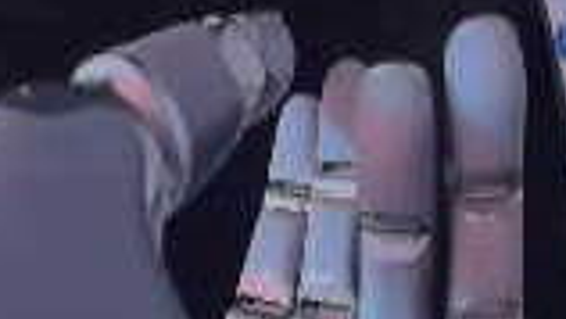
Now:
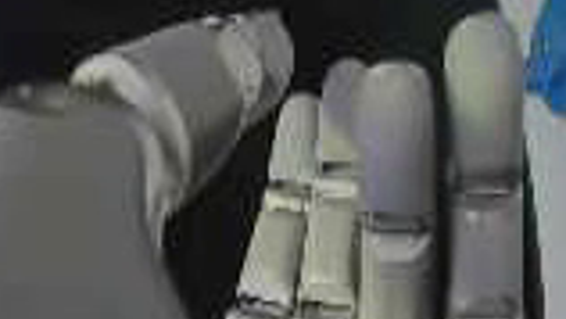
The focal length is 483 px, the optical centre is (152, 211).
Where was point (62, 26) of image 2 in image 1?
[67, 22]
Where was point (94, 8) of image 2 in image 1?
out of view
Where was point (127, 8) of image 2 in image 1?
out of view
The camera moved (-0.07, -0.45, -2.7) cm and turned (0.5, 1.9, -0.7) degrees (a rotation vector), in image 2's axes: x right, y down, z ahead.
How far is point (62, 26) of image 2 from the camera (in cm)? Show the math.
In image 1: (67, 22)
Lens distortion: too large to triangulate
Depth by eye ≈ 92.4 cm
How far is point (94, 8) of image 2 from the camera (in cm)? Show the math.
In image 1: out of view, so can't triangulate
Depth by eye ≈ 90.8 cm
